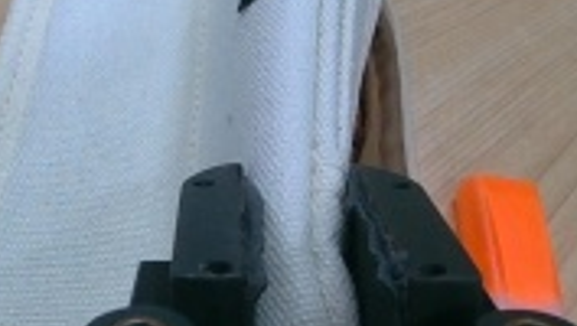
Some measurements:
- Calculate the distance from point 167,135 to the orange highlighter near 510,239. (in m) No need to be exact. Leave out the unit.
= 0.10
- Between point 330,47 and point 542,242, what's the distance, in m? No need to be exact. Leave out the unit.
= 0.10
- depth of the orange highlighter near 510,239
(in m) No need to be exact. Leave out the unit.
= 0.20
